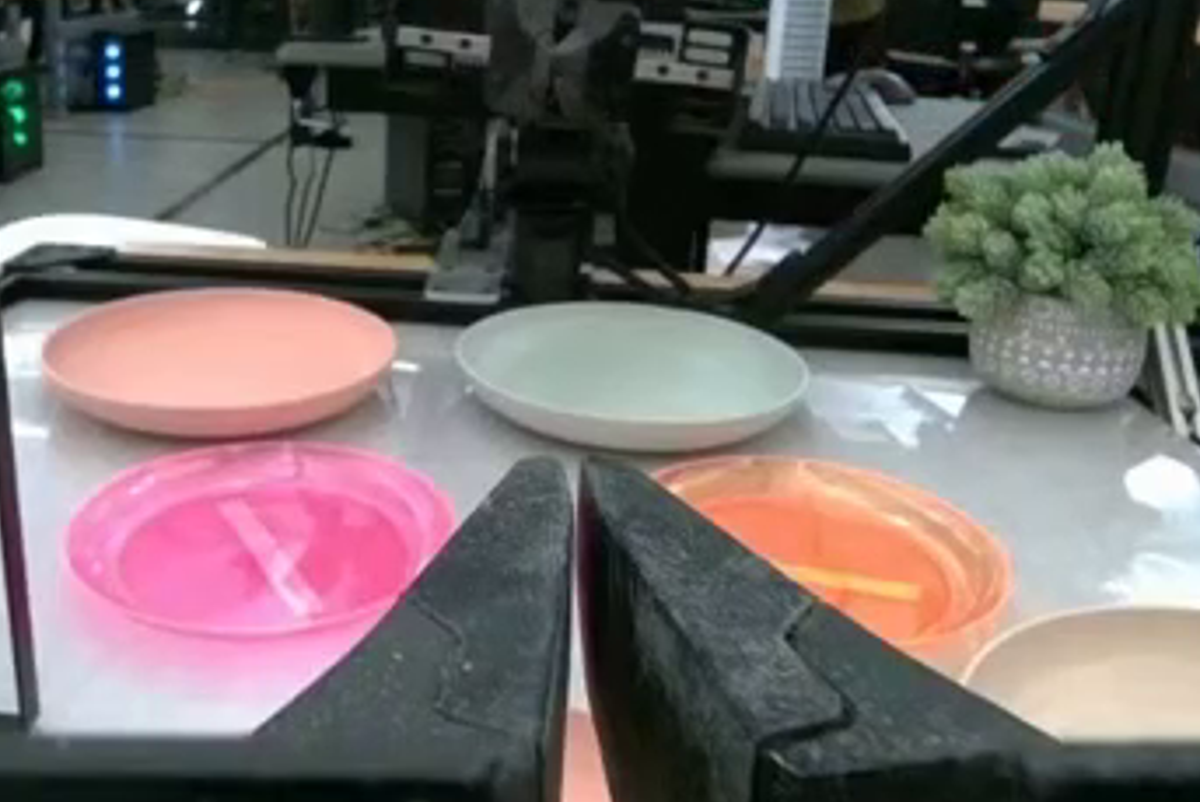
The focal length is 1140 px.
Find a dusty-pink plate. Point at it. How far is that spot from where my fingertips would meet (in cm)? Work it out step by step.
Where the fingertips would meet: at (575, 525), depth ≈ 11.0 cm
Dusty-pink plate: at (201, 362), depth ≈ 66.5 cm
Forward = object depth − fingertip depth = 66.5 − 11.0 = 55.5 cm
Right of the fingertips ≈ -16.8 cm
Down from the fingertips ≈ 0.2 cm
Distance = √(forward² + right² + down²) = √(55.5² + (-16.8)² + 0.2²) = 58.0 cm
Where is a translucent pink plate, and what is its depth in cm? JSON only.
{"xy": [271, 537], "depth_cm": 48.6}
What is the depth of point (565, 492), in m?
0.097
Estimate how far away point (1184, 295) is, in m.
0.613
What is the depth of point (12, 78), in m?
4.268
